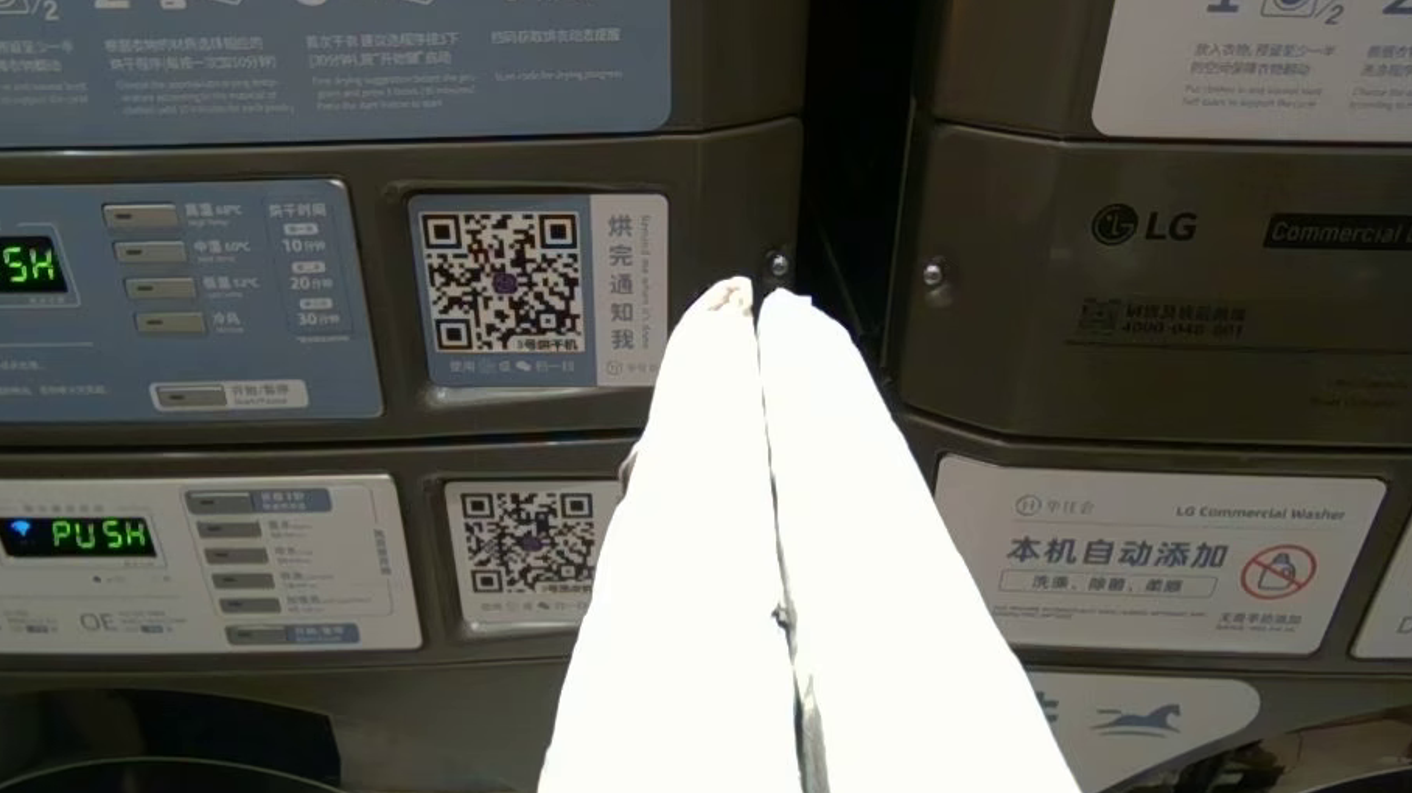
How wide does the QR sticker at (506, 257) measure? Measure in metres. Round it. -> 0.06 metres
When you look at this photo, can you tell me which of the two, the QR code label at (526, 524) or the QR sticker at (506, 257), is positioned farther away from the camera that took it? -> the QR code label
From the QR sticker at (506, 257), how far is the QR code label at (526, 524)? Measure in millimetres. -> 135 millimetres
